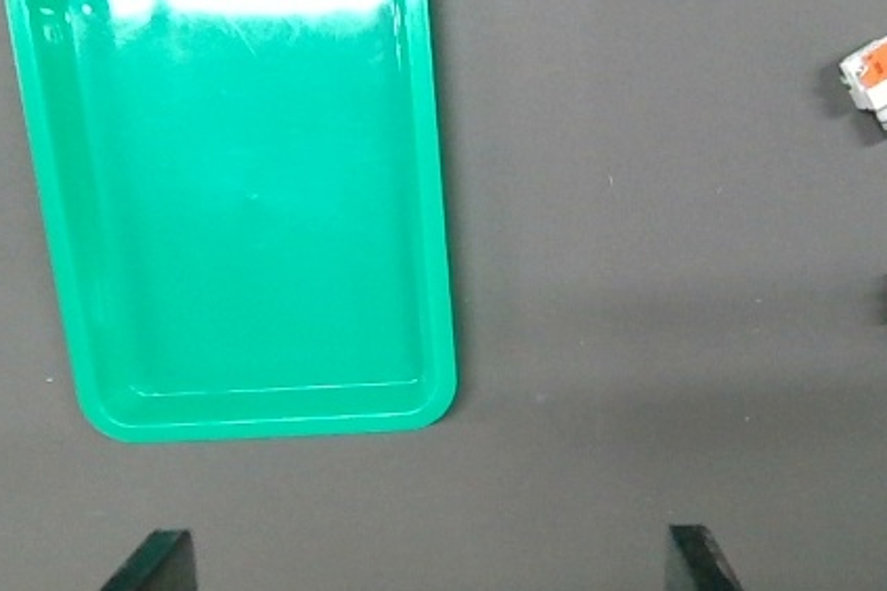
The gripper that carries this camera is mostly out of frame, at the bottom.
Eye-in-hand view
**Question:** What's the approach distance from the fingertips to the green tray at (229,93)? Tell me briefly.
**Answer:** 39.0 centimeters or so.

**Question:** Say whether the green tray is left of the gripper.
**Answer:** yes

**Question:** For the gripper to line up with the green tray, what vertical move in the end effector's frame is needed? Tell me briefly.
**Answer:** Approximately 15.0 centimeters up.

